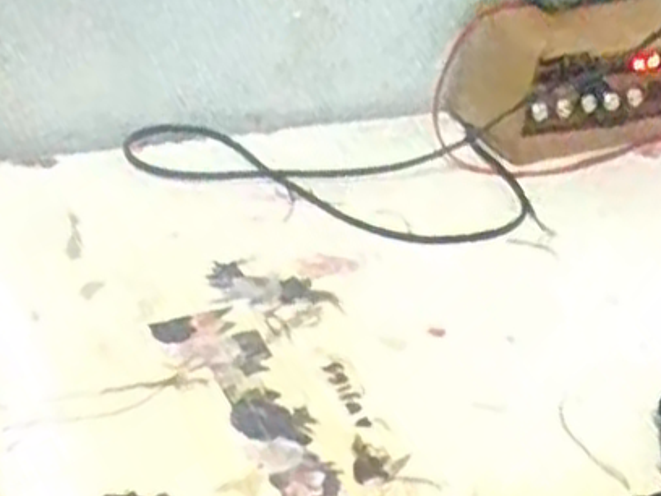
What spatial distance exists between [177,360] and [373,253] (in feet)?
0.435

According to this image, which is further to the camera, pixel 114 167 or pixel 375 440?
pixel 114 167

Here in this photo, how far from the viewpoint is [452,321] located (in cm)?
54.2

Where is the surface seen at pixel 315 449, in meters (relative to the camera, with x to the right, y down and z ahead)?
(-0.006, 0.084, 0.468)

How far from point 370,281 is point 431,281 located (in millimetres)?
31

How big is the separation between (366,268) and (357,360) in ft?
0.260

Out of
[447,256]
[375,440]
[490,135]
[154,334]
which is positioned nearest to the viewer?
[375,440]

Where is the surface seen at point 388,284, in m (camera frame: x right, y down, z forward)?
(0.029, 0.019, 0.571)

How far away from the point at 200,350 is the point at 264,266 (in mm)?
73

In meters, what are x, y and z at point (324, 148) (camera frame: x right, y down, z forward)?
(-0.003, -0.061, 0.689)

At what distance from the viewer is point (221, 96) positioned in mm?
694

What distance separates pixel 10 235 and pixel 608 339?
0.303 m

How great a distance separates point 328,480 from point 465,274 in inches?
6.48

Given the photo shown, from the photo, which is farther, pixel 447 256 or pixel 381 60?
pixel 381 60

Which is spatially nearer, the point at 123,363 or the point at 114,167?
the point at 123,363

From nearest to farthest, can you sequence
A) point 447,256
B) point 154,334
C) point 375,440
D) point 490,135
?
point 375,440
point 154,334
point 447,256
point 490,135

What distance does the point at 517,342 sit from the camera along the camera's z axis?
527mm

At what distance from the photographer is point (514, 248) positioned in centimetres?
60.0

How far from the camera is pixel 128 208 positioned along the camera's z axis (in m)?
0.615

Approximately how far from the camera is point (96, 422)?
477mm

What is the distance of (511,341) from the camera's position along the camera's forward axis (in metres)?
0.529

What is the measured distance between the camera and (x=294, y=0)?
0.651 metres

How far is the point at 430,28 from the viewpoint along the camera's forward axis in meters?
0.703
